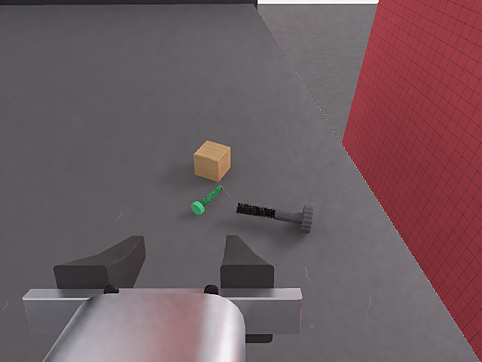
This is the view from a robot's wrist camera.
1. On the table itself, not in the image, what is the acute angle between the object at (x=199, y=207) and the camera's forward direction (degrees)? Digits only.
33
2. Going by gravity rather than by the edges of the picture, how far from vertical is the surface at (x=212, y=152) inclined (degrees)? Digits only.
90
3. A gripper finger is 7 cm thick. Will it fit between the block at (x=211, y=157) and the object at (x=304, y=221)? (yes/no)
No
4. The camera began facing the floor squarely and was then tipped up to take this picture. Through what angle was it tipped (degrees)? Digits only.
50
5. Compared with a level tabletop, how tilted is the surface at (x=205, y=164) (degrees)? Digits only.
90
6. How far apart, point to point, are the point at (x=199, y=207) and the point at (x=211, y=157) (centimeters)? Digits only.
5
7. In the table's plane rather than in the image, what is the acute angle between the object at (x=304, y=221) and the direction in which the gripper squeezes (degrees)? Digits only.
11
